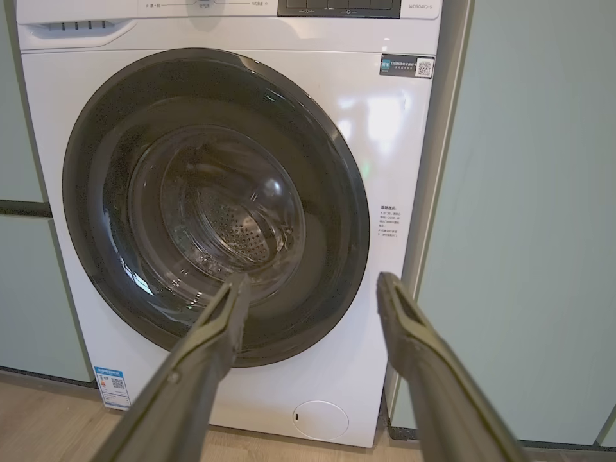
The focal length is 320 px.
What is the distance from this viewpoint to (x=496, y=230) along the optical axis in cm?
47.4

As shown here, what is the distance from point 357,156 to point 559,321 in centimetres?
43.8

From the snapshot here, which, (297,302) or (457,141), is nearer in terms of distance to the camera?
(457,141)

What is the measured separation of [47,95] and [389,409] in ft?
2.610

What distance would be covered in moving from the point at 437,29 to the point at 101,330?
756 mm

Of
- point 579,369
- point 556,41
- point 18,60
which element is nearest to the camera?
point 556,41

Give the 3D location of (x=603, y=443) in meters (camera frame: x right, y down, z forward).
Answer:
(0.585, 0.422, 0.592)

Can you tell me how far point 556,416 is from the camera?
0.578 m

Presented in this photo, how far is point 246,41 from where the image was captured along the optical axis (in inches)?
16.62

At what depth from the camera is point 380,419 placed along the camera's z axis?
0.677m

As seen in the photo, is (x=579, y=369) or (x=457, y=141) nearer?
(x=457, y=141)

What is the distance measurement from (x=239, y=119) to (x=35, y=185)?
388mm

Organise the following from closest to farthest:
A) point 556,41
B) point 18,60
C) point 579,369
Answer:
point 556,41 → point 18,60 → point 579,369

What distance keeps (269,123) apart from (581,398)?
728 mm

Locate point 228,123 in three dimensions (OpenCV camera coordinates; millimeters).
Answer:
(-115, -154, 453)

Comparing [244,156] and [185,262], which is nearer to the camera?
[244,156]

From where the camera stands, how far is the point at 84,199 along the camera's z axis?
0.488 metres

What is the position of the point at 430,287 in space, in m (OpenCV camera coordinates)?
(0.198, 0.092, 0.513)

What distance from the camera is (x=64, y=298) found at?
614mm

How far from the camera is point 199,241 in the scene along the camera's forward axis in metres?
0.549

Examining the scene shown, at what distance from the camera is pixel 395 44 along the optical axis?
1.318ft

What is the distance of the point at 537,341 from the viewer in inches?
20.81

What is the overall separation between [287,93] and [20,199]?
51.4 centimetres
